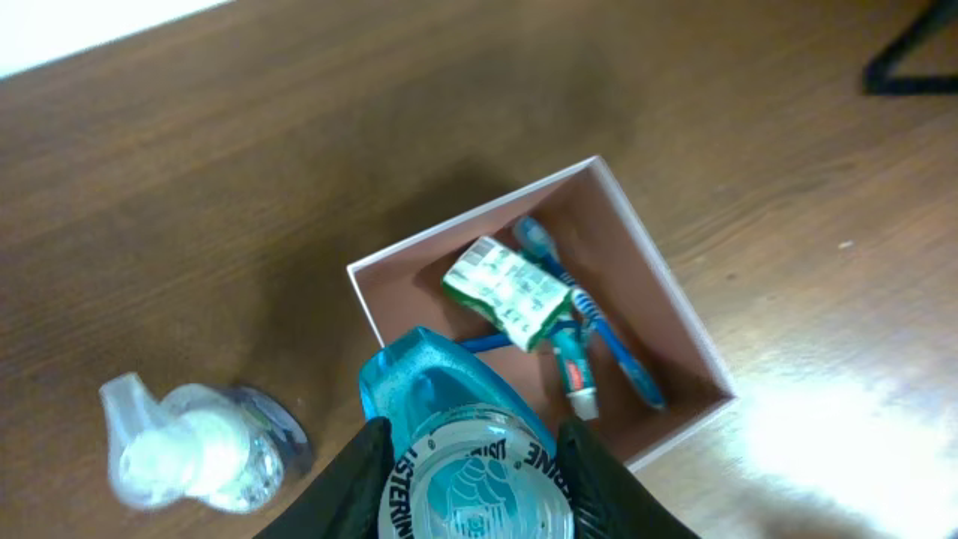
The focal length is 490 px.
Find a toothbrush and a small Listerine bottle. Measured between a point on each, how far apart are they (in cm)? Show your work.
Toothbrush: pixel (636, 375), depth ≈ 37.6 cm
Small Listerine bottle: pixel (207, 446), depth ≈ 22.4 cm
Difference across the image ≈ 24.8 cm
Depth difference = 37.6 - 22.4 = 15.2 cm
Straight-line distance = sqrt(difference across the image^2 + depth difference^2) = sqrt(24.8^2 + 15.2^2) = 29.1 cm
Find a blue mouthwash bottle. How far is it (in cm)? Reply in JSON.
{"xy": [473, 485], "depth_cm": 7.9}
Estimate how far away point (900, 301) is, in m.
0.450
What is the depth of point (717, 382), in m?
0.326
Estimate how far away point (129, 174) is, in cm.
40.3
